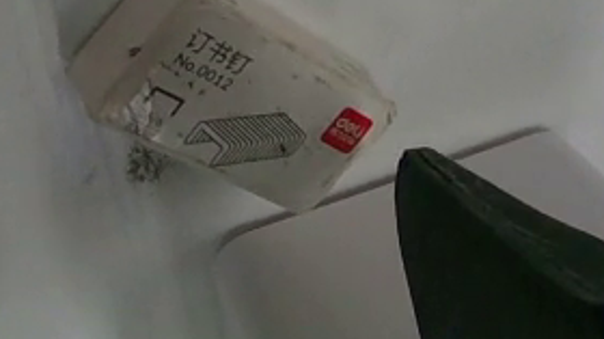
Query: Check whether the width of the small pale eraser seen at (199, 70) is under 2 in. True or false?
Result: True
